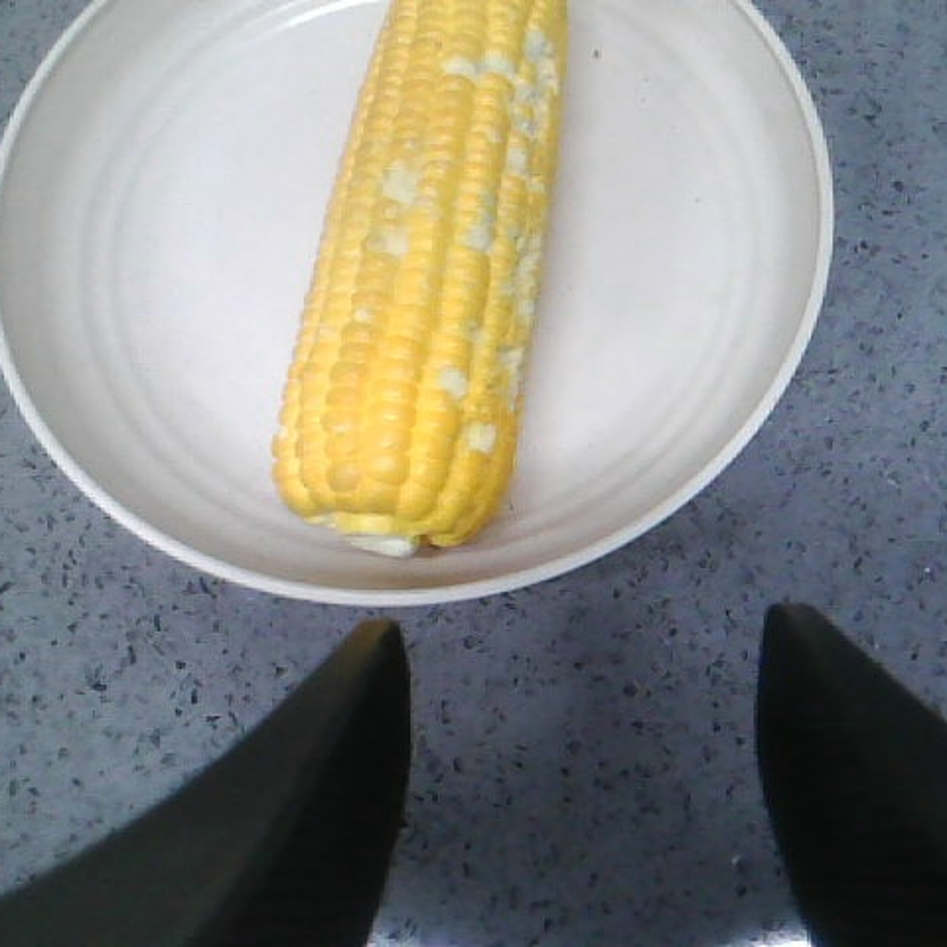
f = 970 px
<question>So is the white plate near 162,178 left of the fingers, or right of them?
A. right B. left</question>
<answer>B. left</answer>
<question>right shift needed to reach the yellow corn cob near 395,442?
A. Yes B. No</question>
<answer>B. No</answer>
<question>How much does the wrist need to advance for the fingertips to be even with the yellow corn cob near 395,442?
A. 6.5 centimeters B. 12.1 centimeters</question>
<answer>A. 6.5 centimeters</answer>
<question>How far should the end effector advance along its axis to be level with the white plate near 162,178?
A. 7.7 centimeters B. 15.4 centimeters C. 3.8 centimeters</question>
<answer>B. 15.4 centimeters</answer>
